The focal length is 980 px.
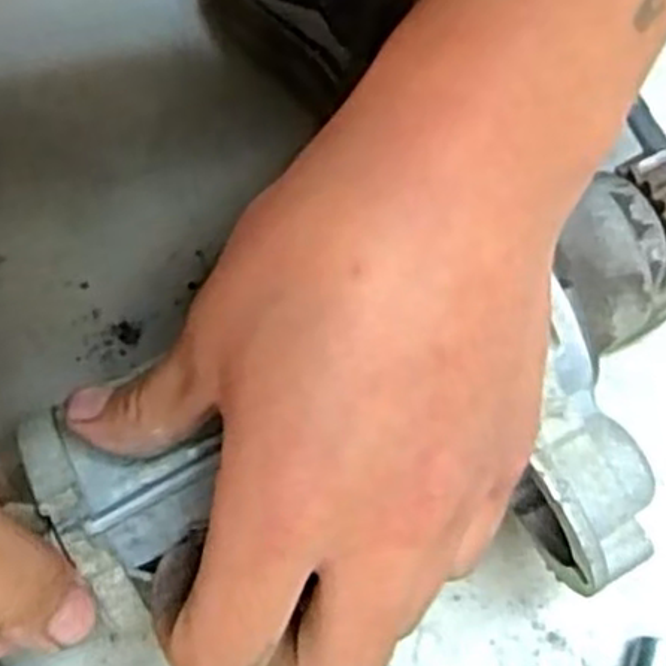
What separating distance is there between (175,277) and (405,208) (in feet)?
0.63

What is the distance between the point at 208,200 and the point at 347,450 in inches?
8.64

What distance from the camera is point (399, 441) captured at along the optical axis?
7.58 inches

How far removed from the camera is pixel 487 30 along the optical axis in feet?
0.63

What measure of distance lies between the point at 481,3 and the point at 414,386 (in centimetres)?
7.5

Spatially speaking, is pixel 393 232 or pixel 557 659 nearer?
pixel 393 232

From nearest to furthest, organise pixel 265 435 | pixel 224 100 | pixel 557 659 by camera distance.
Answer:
pixel 265 435, pixel 557 659, pixel 224 100

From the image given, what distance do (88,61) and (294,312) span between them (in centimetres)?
29.2

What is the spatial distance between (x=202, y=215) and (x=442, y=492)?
0.21 metres

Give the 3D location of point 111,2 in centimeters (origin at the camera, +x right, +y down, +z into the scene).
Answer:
(-10.6, -15.8, 46.0)

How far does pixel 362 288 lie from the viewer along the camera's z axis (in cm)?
19.1

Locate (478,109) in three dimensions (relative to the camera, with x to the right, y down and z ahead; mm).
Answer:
(28, -43, 191)

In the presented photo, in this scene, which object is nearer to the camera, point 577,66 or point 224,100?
point 577,66

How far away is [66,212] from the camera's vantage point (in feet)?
1.27

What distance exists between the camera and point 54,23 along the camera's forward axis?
454mm

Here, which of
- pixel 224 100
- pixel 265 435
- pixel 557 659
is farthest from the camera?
pixel 224 100

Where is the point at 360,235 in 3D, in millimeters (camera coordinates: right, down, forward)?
(5, -19, 192)

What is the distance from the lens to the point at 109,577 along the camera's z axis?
0.24 metres

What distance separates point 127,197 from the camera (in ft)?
1.29

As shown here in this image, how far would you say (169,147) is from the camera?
40.6 centimetres

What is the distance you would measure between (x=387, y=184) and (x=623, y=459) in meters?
0.11

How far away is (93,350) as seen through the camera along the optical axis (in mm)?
354

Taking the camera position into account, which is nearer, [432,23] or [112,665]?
[432,23]
